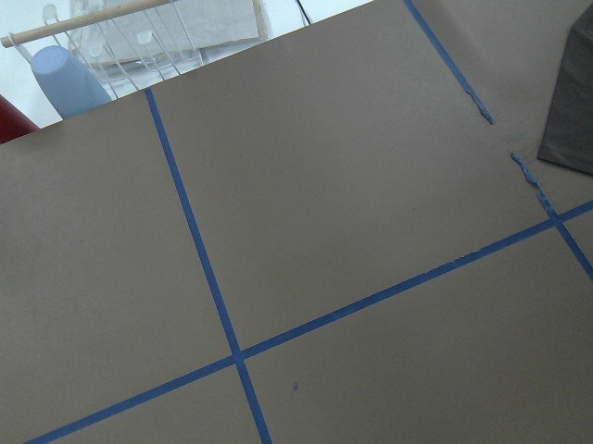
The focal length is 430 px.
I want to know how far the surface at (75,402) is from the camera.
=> 483mm
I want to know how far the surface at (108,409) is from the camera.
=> 478mm
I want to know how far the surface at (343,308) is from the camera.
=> 494mm
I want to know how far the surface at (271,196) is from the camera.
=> 548mm
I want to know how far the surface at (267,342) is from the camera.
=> 488mm
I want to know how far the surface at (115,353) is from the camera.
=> 498mm
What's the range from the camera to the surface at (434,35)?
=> 611mm
